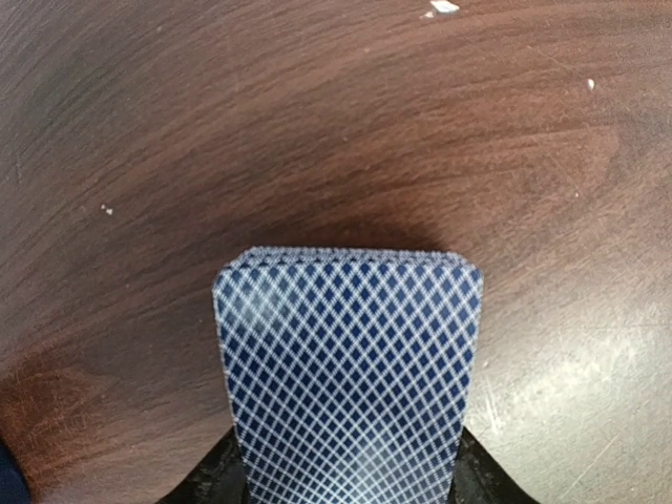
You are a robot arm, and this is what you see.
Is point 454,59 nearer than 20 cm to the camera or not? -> yes
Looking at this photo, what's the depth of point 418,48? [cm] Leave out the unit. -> 9.0
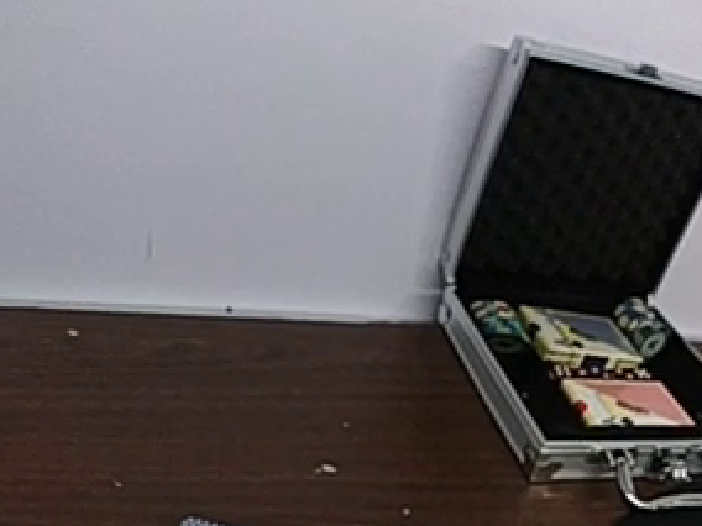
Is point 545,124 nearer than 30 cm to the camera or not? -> no
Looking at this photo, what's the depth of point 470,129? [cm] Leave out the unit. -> 64.7
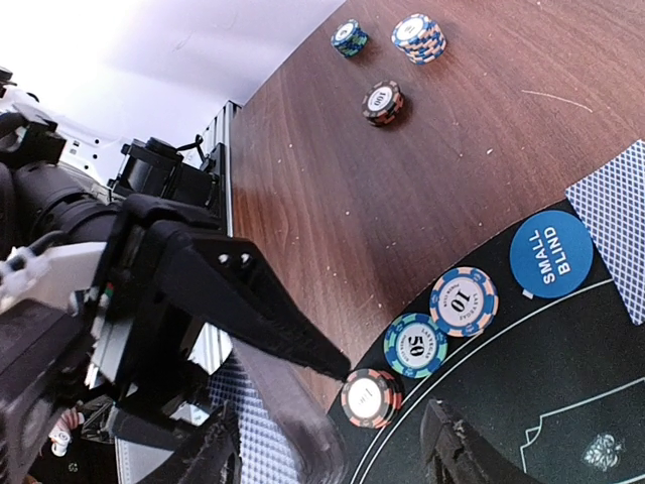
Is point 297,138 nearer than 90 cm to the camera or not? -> yes
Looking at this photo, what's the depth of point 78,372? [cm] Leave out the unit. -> 7.1
